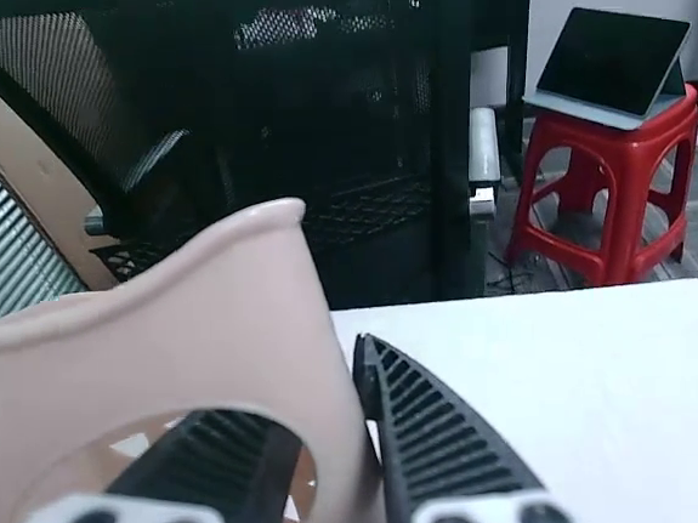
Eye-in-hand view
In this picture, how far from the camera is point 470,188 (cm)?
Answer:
60.7
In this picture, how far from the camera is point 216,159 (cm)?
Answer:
52.5
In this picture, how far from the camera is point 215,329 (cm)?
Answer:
9.6
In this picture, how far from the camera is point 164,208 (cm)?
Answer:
60.0
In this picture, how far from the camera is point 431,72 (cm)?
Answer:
46.9
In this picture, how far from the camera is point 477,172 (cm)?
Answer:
62.4
